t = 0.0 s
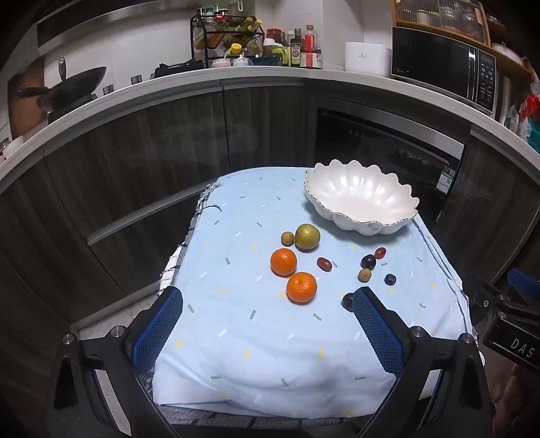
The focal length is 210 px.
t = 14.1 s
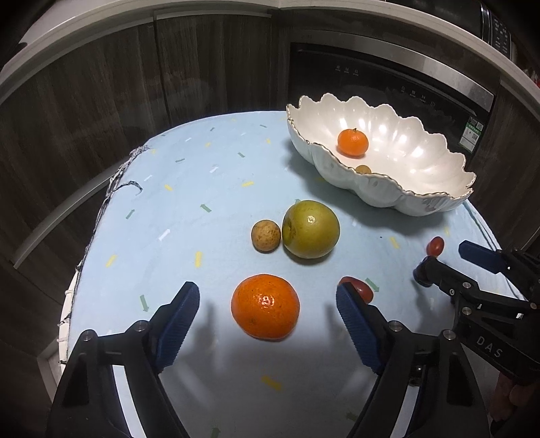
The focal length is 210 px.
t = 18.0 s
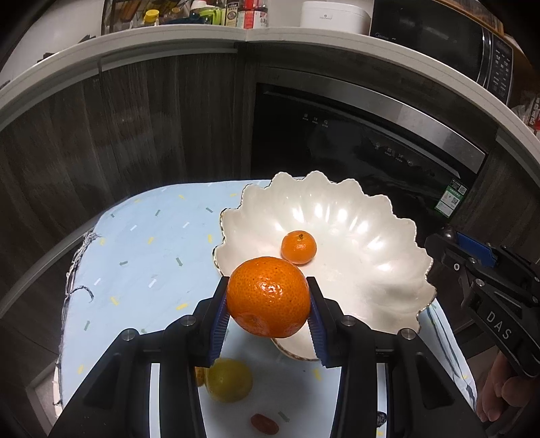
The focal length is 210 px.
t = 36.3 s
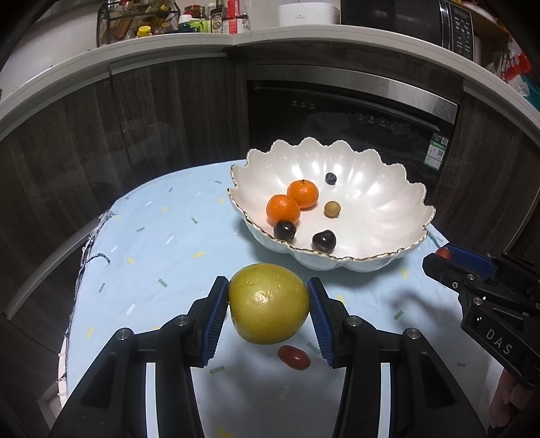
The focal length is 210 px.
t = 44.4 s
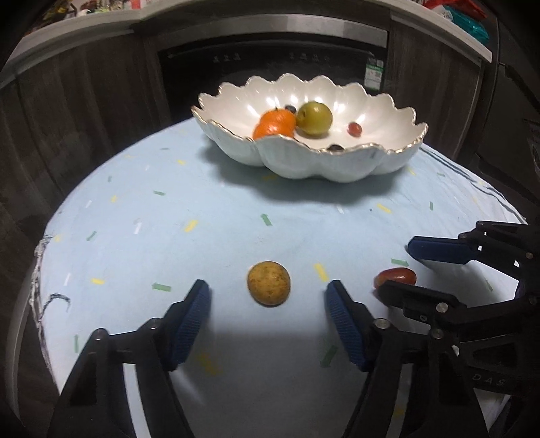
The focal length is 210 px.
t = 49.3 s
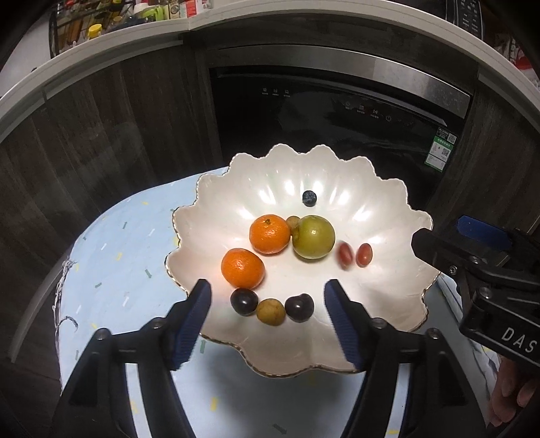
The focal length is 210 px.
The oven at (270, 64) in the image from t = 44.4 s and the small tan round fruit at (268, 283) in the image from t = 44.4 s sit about 50.3 centimeters from each other.
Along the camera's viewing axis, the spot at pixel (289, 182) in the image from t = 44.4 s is 20.0 centimeters out.
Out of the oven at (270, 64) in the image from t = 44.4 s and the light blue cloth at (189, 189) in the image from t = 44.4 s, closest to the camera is the light blue cloth.
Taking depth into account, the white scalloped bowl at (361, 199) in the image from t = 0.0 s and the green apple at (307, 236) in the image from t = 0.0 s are 24.3 centimeters apart.
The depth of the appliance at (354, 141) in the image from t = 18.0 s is 40.3 centimeters.
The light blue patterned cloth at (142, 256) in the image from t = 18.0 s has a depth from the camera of 26.4 centimeters.
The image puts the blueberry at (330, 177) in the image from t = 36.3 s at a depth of 34.3 centimeters.
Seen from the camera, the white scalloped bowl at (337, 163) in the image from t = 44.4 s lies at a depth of 13.9 centimeters.
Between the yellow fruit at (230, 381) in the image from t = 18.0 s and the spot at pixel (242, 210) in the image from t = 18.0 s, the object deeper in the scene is the spot at pixel (242, 210) in the image from t = 18.0 s.
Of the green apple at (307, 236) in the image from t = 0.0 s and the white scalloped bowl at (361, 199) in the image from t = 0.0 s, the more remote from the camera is the white scalloped bowl.
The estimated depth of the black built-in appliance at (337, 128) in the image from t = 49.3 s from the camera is 37.0 centimeters.
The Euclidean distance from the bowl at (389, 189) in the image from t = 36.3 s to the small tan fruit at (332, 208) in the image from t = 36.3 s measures 11.9 centimeters.
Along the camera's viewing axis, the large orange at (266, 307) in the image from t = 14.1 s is 11.3 centimeters out.
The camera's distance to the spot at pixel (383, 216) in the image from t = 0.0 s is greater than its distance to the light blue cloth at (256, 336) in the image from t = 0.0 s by 17.8 centimeters.
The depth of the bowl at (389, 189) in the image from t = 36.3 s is 29.6 centimeters.
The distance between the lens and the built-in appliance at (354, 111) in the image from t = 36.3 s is 40.6 centimeters.
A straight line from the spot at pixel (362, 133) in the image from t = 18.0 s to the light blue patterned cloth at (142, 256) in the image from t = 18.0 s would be 47.6 centimeters long.
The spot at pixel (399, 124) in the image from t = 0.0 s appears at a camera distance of 48.8 centimeters.
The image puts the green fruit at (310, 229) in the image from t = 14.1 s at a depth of 14.7 centimeters.
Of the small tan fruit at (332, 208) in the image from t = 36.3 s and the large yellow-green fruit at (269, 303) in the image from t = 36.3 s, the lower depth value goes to the large yellow-green fruit.
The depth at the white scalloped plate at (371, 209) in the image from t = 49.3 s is 25.0 centimeters.
